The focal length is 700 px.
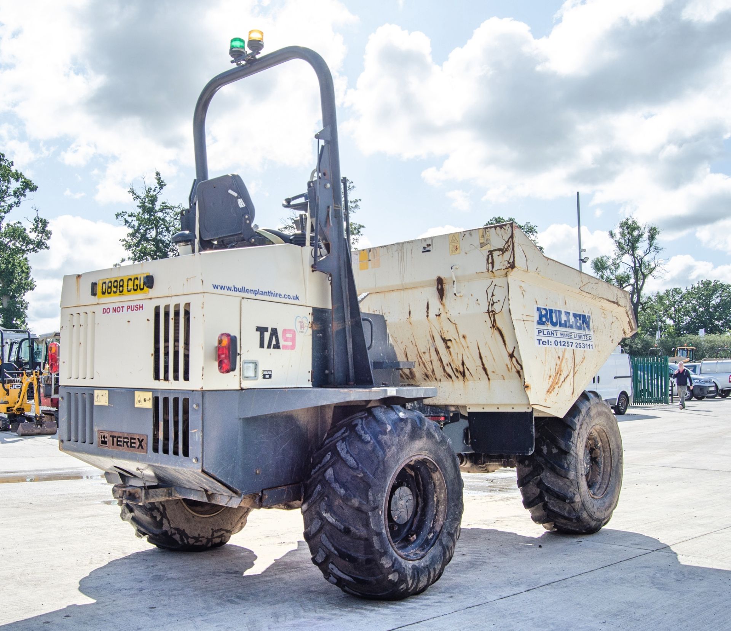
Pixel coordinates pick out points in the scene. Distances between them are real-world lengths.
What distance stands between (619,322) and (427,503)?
12.5ft

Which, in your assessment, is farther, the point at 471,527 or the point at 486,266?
the point at 471,527

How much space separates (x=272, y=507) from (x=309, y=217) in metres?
1.94

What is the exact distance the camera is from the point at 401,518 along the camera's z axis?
463 cm

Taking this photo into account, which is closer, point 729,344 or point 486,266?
point 486,266

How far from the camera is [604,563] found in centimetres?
544

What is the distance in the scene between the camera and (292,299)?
14.8 feet

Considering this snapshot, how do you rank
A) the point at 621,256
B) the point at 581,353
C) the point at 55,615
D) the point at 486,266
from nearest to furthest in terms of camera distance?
the point at 55,615, the point at 486,266, the point at 581,353, the point at 621,256

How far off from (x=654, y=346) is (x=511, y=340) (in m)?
69.2

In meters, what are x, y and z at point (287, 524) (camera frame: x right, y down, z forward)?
(-0.77, 2.07, 6.89)

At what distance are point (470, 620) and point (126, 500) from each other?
238 cm

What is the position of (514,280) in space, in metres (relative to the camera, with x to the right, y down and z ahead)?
(1.23, -0.29, 5.74)

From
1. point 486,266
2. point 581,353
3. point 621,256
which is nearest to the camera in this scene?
point 486,266

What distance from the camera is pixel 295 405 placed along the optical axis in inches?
169

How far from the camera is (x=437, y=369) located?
6234 millimetres

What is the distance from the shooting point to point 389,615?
13.6 feet

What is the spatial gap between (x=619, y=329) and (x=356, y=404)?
4018mm

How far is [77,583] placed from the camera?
484 cm

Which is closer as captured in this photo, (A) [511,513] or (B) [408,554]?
(B) [408,554]

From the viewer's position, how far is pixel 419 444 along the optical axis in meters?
4.56

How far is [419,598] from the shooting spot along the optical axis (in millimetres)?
4508

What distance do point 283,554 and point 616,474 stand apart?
3.42 metres

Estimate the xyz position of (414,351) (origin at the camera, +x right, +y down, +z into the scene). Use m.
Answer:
(0.44, 0.33, 6.33)
